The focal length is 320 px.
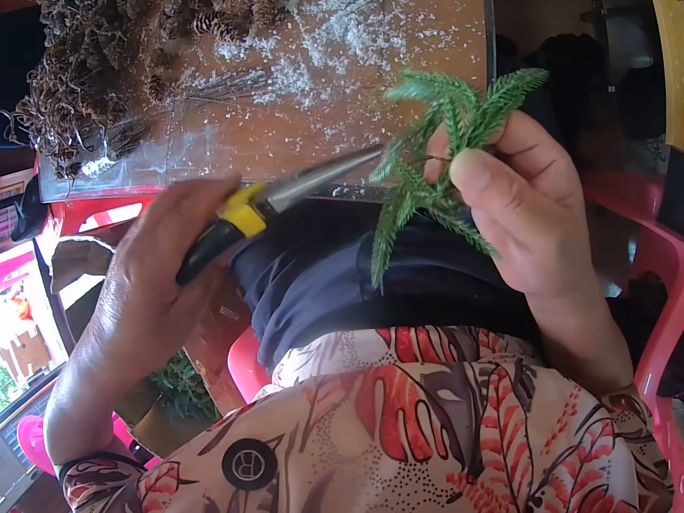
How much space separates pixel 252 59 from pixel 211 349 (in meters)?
0.425

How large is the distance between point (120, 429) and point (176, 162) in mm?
855

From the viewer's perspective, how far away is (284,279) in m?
0.396

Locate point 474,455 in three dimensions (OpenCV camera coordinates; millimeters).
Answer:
(83, 124, 158)

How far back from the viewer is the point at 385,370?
0.687 feet

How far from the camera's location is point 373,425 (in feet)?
0.617

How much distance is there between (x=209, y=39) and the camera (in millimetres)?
248

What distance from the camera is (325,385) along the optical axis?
0.686ft

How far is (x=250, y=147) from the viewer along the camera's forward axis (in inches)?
10.78

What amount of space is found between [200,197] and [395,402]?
0.177 meters

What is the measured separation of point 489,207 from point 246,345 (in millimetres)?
389

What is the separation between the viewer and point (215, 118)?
273mm

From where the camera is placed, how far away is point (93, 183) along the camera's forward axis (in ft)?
1.156

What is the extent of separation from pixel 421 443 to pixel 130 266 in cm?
19.3

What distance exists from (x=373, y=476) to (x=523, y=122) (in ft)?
0.686

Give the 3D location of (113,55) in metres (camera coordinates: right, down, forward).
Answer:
(-0.279, -0.248, 0.253)

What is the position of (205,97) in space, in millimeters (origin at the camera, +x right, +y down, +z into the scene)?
(-136, -159, 267)

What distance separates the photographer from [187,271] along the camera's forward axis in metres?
0.159
